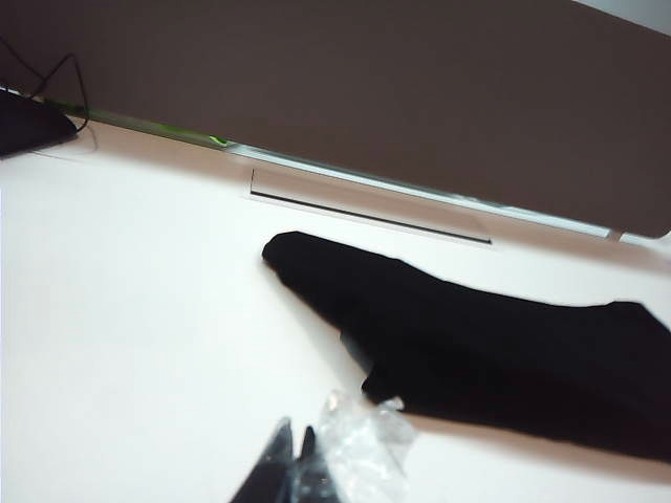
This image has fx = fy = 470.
Query: Now determine: the spot at pixel 361,299 or the spot at pixel 588,281, which is farther from the camera?
Result: spot at pixel 588,281
Query: In this picture, how far from the camera is the spot at pixel 114,18 in inches? Round it.
Result: 24
Query: Are the camera and the spot at pixel 264,245 separated by more than 9 inches? Write 1 for yes and 0 for no.
Result: 1
Query: How distant is the spot at pixel 479,324 from the spot at pixel 114,18 in inches? Round it.
Result: 23
Query: How far is the spot at pixel 209,242 from me, looking through this camera in inches? Round it.
Result: 20
